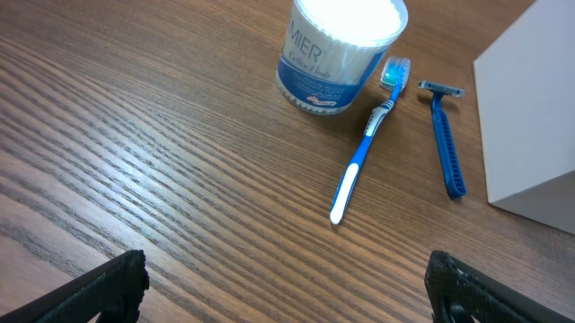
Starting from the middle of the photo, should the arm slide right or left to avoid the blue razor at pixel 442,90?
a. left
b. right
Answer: a
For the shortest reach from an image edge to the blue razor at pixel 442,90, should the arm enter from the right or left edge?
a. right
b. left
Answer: a
